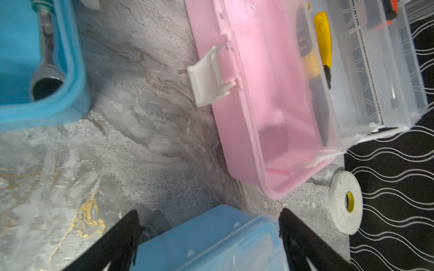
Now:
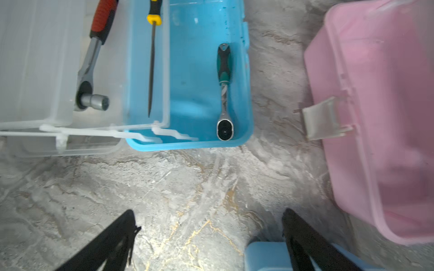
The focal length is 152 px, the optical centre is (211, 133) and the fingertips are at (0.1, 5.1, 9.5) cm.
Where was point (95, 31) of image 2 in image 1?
out of view
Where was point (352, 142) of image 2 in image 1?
[236, 100]
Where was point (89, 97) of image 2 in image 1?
out of view
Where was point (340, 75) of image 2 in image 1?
[219, 14]
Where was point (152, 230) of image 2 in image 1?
out of view
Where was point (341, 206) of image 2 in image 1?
[233, 175]
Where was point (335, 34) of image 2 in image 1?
out of view
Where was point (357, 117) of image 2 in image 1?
[238, 68]
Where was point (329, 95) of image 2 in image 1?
[211, 46]
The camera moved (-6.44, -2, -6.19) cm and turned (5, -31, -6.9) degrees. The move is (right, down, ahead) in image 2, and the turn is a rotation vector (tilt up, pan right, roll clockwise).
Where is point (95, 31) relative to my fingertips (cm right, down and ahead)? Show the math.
Same point in image 1: out of view, so can't triangulate
Estimated depth ≈ 14.3 cm
Right of the camera ≈ -10.9 cm
Down from the camera ≈ -8.9 cm
From the fingertips = (right, down, depth) - fingertips = (-10.9, -8.9, 14.3) - (0.1, 5.1, 9.5) = (-11.0, -14.0, 4.8) cm
Between the fingers? no
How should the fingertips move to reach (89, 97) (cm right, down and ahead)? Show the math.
Same point in image 1: out of view, so can't triangulate
Estimated depth ≈ 13.5 cm
Right of the camera ≈ -10.8 cm
Down from the camera ≈ -3.0 cm
From the fingertips = (right, down, depth) - fingertips = (-10.8, -3.0, 13.5) - (0.1, 5.1, 9.5) = (-10.9, -8.1, 4.0) cm
Between the fingers? no
